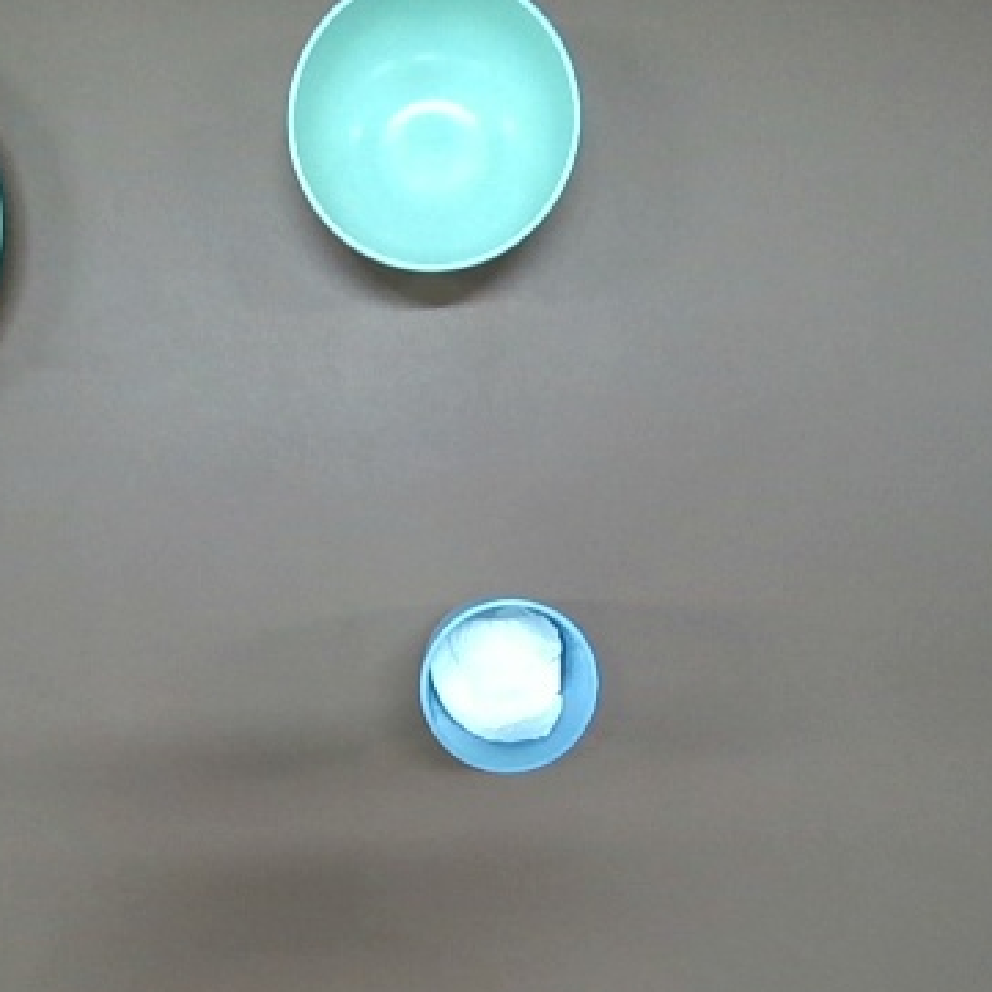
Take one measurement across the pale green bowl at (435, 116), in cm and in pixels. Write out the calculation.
Physical span ≈ 13.5 cm
Opposite edges: (289, 123), (578, 123)
Apparent span = 578 - 289 = 289 px
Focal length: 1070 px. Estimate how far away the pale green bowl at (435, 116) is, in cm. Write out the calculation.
Distance from the camera = focal length · physical span / apparent span = 1070 · 13.5 / 289 = 50.0 cm
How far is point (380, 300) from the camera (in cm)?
55.0
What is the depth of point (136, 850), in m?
0.59
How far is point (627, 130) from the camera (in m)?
0.54
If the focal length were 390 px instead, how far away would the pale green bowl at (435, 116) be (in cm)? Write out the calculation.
Distance from the camera = focal length · physical span / apparent span = 390 · 13.5 / 289 = 18.2 cm
